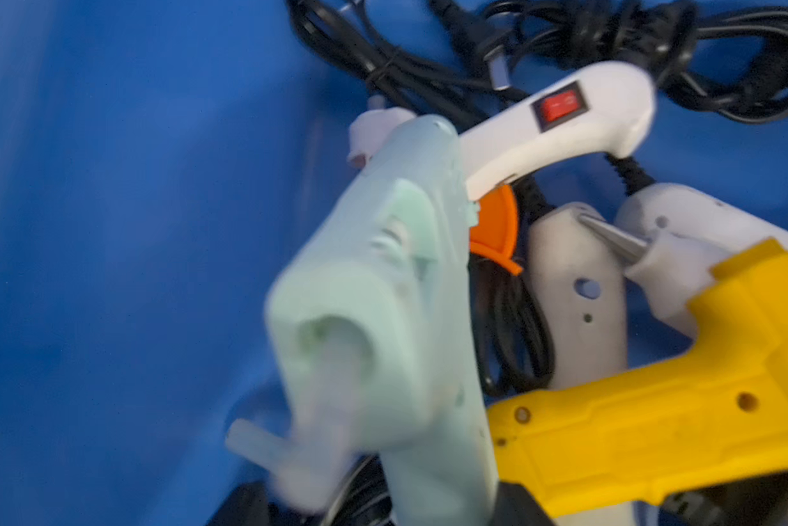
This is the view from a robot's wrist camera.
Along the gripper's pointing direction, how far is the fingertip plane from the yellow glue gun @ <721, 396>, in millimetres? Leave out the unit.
25
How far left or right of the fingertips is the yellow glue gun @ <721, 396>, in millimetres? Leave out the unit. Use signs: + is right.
95
